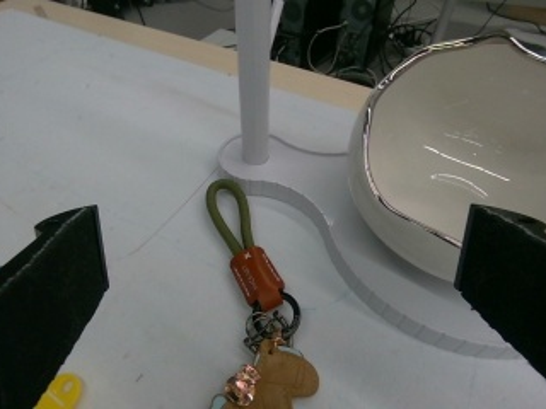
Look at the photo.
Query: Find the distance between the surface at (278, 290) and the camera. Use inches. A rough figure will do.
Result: 8 in from the camera.
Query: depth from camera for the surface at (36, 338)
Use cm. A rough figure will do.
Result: About 6 cm from the camera.
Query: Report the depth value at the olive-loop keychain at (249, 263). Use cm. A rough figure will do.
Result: I'd estimate 22 cm.
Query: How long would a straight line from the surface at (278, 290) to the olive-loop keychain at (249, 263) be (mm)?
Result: Estimated: 24 mm.
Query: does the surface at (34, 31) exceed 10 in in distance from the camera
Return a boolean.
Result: true
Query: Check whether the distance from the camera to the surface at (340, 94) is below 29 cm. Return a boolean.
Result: false
